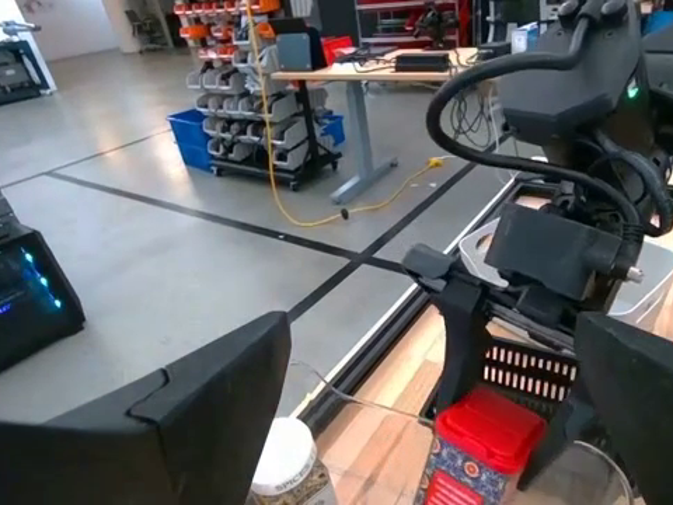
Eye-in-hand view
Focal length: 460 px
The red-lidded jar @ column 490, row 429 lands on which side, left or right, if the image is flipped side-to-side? Left
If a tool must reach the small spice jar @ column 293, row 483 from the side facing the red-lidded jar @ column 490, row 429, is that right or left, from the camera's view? Right
